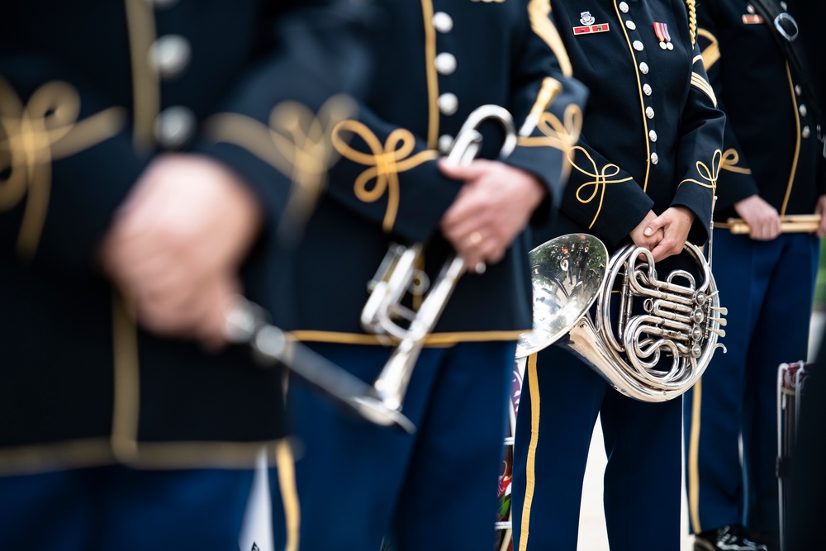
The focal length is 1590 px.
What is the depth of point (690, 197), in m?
3.547
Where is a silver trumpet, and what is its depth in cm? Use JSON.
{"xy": [413, 278], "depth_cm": 275.0}
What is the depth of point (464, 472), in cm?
280.5
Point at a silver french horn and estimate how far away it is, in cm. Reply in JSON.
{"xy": [633, 331], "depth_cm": 352.8}
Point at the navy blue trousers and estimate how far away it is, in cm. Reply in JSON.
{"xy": [747, 380], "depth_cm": 439.2}
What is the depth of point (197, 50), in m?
2.260
